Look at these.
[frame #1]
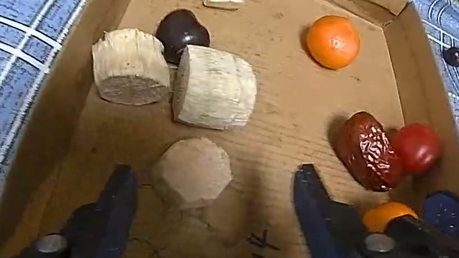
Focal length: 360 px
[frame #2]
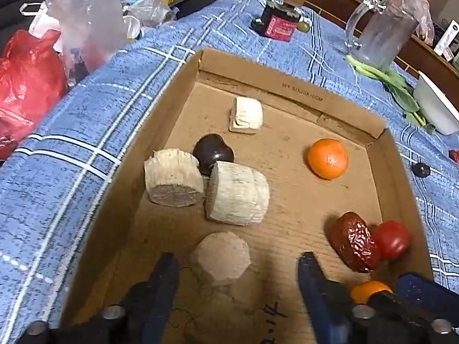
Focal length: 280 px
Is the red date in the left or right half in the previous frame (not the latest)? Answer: right
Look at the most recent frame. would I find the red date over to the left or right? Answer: right
